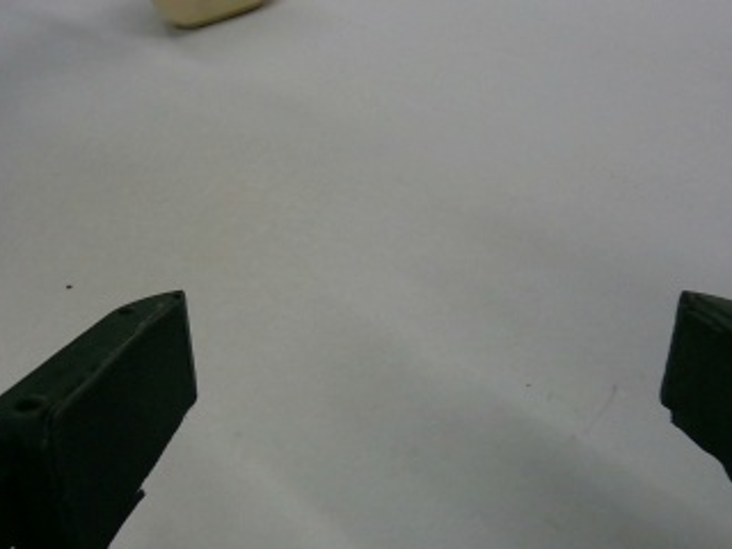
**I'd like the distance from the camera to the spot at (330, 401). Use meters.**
0.146

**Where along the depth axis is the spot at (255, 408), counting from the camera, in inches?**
5.8

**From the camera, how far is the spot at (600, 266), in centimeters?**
16.0

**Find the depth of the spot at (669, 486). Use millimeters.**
116

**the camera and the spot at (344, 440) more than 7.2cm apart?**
Yes

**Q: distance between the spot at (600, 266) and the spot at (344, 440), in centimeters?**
9.8

